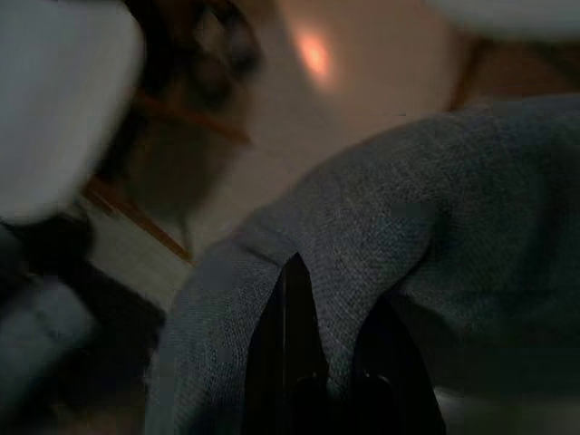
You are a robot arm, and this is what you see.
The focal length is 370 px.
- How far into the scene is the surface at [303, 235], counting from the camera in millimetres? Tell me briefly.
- Depth: 90 millimeters.
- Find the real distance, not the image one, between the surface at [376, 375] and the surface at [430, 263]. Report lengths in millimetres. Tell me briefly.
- About 26 millimeters apart.
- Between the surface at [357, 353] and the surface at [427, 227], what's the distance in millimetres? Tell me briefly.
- Roughly 28 millimeters in a straight line.
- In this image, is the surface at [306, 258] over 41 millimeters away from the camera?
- Yes
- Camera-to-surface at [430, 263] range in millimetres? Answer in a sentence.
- It's 78 millimeters away.
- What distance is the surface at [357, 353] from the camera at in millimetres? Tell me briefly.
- Looks like 69 millimeters.
